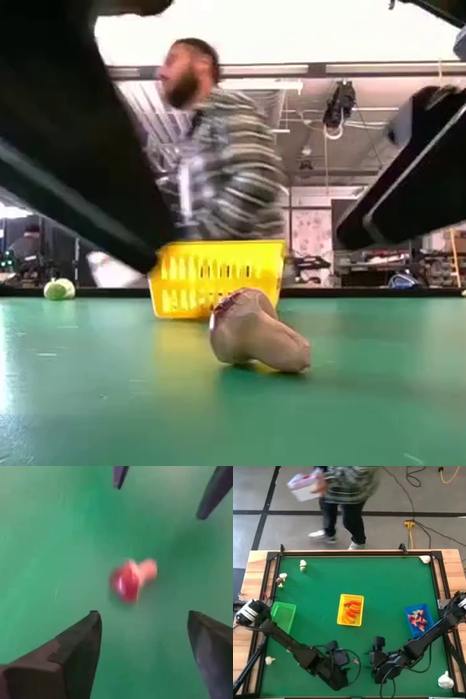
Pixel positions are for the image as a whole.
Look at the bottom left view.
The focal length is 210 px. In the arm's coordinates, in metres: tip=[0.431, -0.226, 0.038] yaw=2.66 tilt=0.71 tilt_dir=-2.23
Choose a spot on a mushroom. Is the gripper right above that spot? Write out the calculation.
Mushroom: pixel (132, 580)
Spot straight below the gripper: (131, 630)
Offset right in the image ≈ -0.002 m
Offset up in the image ≈ 0.032 m
Image right, in the arm's axes = (cos(yaw), sin(yaw)) = (cos(2.66), sin(2.66)) = (-0.886, 0.463)
Image up, in the arm's axes = (-sin(yaw), cos(yaw)) = (-0.463, -0.886)
Move = offset right × image right + offset up × image up = -0.002 × (-0.886, 0.463) + 0.032 × (-0.463, -0.886) = (-0.013, -0.029) m
New position = tip + move = (0.431, -0.226) + (-0.013, -0.029) = (0.418, -0.255) m
Distance to move = √((-0.013)² + (-0.029)²) = 0.032 m
Lined up (within 0.02 m)? 0.032 ≥ 0.02, so no
